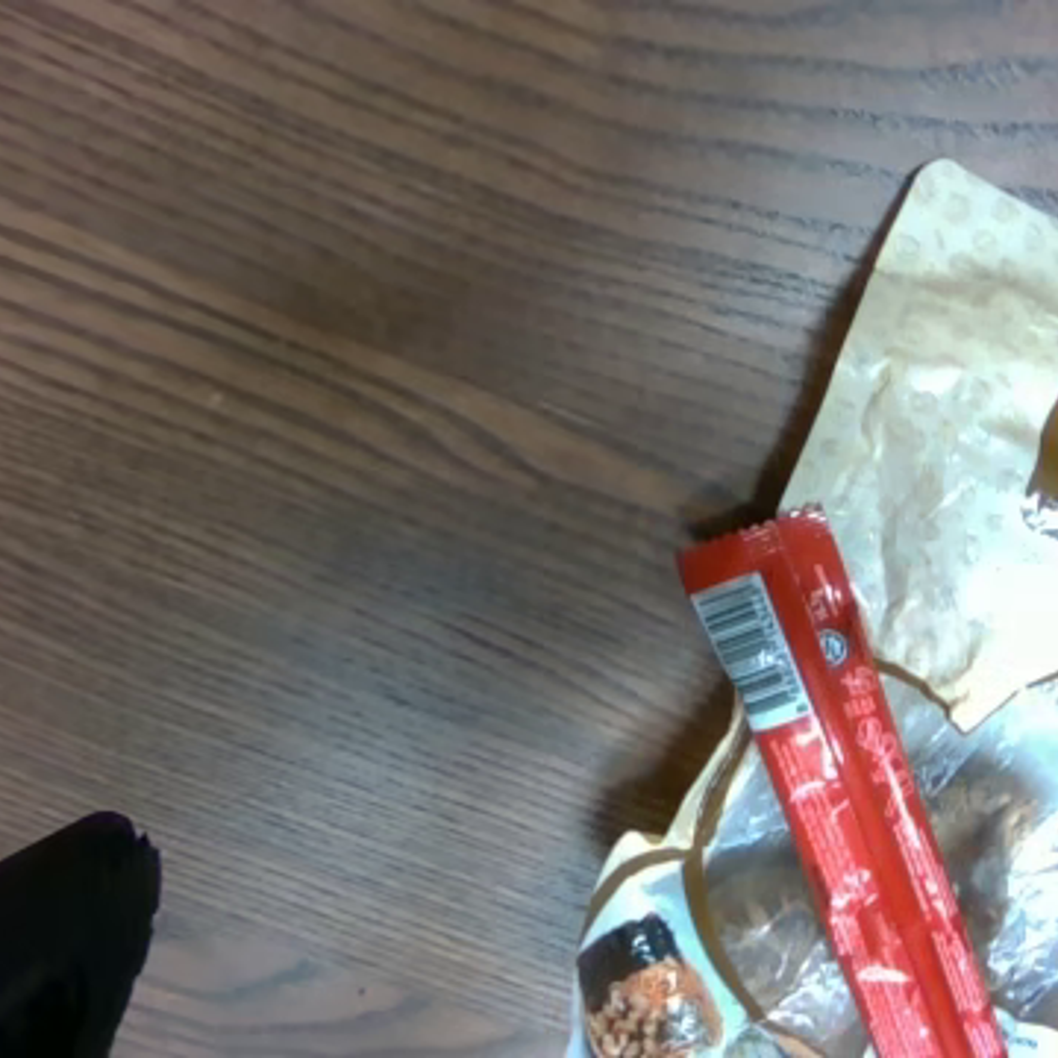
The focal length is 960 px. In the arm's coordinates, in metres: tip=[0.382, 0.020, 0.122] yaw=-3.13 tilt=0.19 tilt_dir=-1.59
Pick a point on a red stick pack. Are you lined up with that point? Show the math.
Red stick pack: pixel (765, 577)
Going straight down, the gripper lands at: (635, 534)
Offset right in the image ≈ 0.028 m
Offset up in the image ≈ -0.004 m
Image right, in the arm's axes = (cos(yaw), sin(yaw)) = (cos(-3.13), sin(-3.13)) = (-1.000, -0.012)
Image up, in the arm's axes = (-sin(yaw), cos(yaw)) = (0.012, -1.000)
Move = offset right · image right + offset up · image up = 0.028 · (-1.000, -0.012) + (-0.004) · (0.012, -1.000) = (-0.028, 0.004) m
Target = tip + move = (0.382, 0.020) + (-0.028, 0.004) = (0.354, 0.024) m
Length of the move = √((-0.028)² + 0.004²) = 0.028 m
Lined up (within 0.02 m)? 0.028 ≥ 0.02, so no
